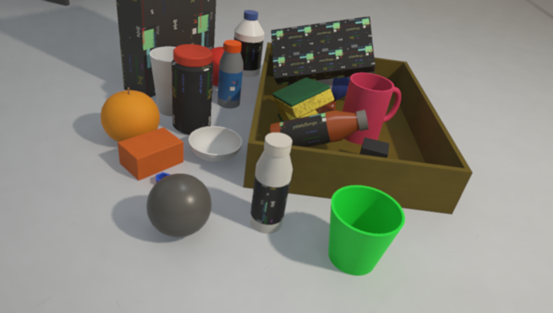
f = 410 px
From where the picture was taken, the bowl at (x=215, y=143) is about 646 millimetres away.
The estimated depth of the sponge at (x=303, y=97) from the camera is 626 millimetres.
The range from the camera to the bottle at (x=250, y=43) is 842 millimetres.
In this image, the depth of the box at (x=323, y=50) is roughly 739 millimetres.
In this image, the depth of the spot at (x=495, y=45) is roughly 1347 millimetres.
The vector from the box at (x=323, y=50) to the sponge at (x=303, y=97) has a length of 157 millimetres.
